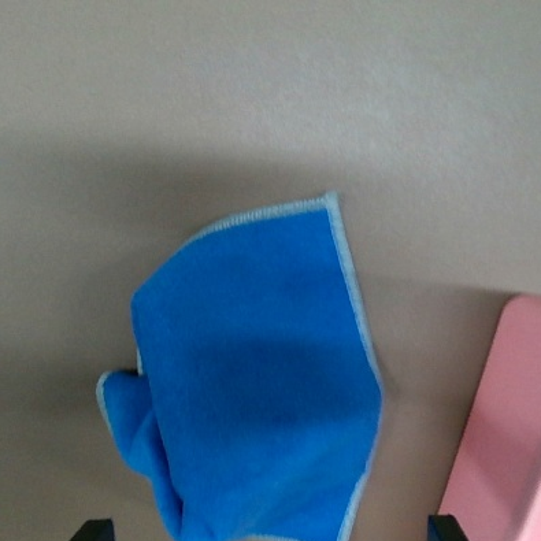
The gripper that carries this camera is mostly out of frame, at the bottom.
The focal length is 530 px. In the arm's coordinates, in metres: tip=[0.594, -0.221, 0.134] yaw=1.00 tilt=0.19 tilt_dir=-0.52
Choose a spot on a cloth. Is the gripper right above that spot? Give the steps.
Cloth: at (258, 412)
Going straight down, the gripper lands at: (283, 385)
Offset right in the picture ≈ -0.011 m
Offset up in the picture ≈ -0.008 m
Picture right, in the arm's axes = (cos(yaw), sin(yaw)) = (cos(1.00), sin(1.00)) = (0.540, 0.841)
Picture up, in the arm's axes = (-sin(yaw), cos(yaw)) = (-0.841, 0.540)
Move = offset right × picture right + offset up × picture up = -0.011 × (0.540, 0.841) + (-0.008) × (-0.841, 0.540) = (0.001, -0.014) m
Goal = tip + move = (0.594, -0.221) + (0.001, -0.014) = (0.595, -0.235) m
Distance to move = √(0.001² + (-0.014)²) = 0.014 m
Lined up (within 0.02 m)? 0.014 < 0.02, so yes
